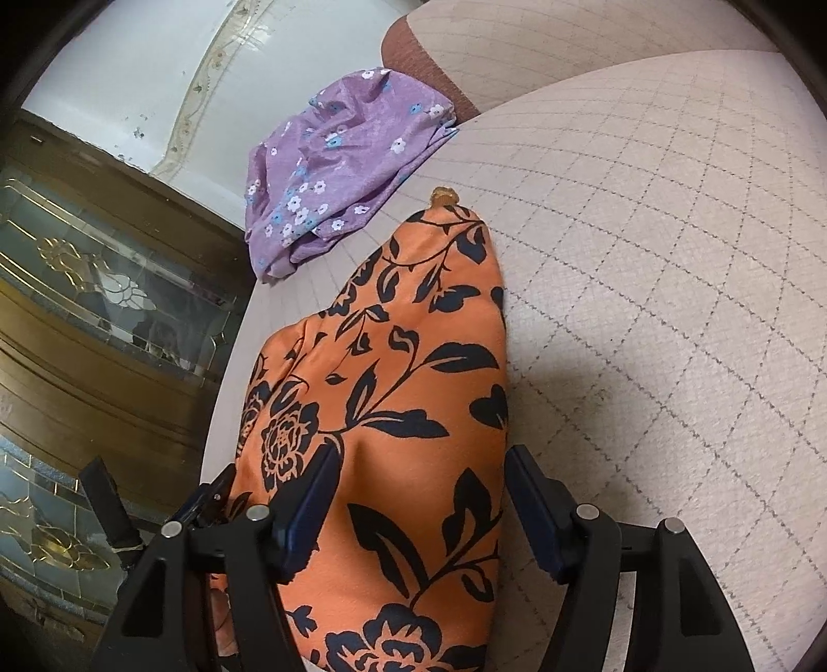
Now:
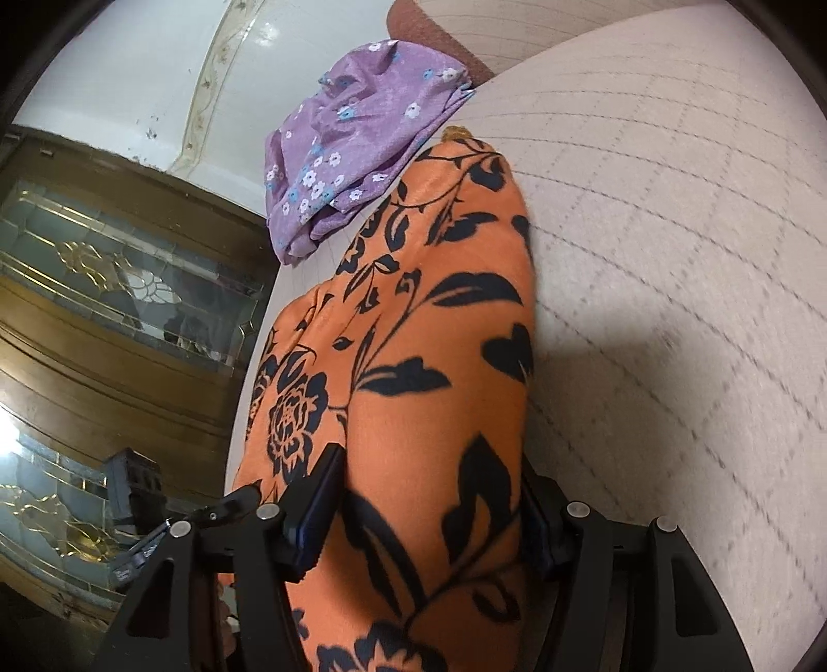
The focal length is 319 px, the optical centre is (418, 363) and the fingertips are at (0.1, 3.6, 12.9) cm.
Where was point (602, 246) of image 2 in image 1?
[557, 311]
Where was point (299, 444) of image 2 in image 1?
[292, 463]
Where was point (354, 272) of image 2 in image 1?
[346, 315]
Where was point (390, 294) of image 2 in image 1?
[383, 344]
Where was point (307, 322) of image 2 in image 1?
[297, 352]
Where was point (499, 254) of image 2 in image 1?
[481, 326]
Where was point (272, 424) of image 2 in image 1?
[266, 444]
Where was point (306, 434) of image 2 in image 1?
[299, 454]
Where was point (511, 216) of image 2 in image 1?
[491, 288]
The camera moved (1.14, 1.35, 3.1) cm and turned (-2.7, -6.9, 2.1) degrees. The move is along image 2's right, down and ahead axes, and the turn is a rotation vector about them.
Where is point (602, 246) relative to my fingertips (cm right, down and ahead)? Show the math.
Same point in image 1: (557, 311)
Lens distortion: too large to triangulate
Depth ≈ 11.8 cm
Right of the camera ≈ 8.2 cm
Down from the camera ≈ -5.2 cm
Offset = (right, down, depth) - fingertips = (8.2, -5.2, 11.8) - (0.1, 3.6, 12.9) = (8.1, -8.8, -1.1) cm
If I closed now, would that point be between the fingertips? no
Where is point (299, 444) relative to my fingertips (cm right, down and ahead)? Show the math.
Same point in image 1: (292, 463)
Lens distortion: small
Without the rotation = (292, 463) rotated by (2.7, 6.9, -2.1) degrees = (339, 447)
Shift in x = 339 - 299 = 40 px
Pixels from centre = 339 - 418 = -79 px
Depth = (focal length × move right - pixels from centre × move ahead) / shift = (319 × 1.14 - (-79) × 3.1) / 40 = (363.66 - (-244.9)) / 40 = 608.56 / 40 = 15.2 cm
Right of the camera ≈ -6.1 cm
Down from the camera ≈ 4.1 cm
Offset = (right, down, depth) - fingertips = (-6.1, 4.1, 15.2) - (0.1, 3.6, 12.9) = (-6.2, 0.5, 2.3) cm
If I closed now, would that point be between the fingertips? no
